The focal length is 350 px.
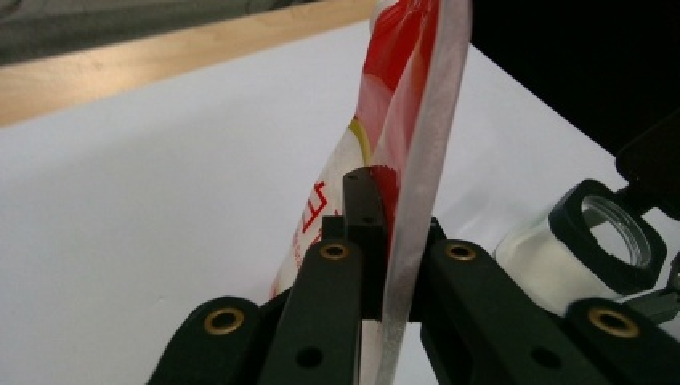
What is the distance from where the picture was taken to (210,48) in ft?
1.184

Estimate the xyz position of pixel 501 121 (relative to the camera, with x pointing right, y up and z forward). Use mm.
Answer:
(198, 88, 426)

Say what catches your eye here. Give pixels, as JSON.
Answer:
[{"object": "pouch", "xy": [401, 113]}]

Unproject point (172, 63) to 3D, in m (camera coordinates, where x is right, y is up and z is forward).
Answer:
(-0.161, 0.124, 0.332)

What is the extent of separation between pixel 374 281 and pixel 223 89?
0.283m

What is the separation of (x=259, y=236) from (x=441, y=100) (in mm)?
201

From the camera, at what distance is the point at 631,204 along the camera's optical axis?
0.876 ft

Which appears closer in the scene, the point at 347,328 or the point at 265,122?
the point at 347,328

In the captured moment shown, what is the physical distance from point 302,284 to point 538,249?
24.7cm

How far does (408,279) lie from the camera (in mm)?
78

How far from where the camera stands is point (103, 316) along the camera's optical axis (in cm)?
19.1

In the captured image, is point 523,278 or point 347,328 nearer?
point 347,328

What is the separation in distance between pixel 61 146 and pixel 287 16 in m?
0.309

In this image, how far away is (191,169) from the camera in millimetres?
260

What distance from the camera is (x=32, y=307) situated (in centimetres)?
18.4

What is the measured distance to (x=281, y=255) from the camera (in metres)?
0.244

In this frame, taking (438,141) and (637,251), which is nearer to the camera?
(438,141)

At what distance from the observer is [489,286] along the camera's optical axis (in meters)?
0.063
